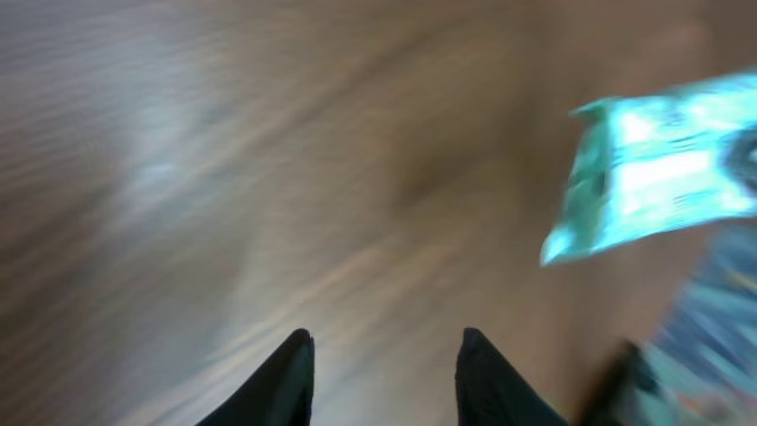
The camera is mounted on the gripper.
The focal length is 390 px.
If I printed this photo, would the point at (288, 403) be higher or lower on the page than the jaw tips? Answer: lower
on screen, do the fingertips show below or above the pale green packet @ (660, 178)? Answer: below
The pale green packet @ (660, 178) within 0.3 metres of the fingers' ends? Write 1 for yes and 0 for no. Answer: 1
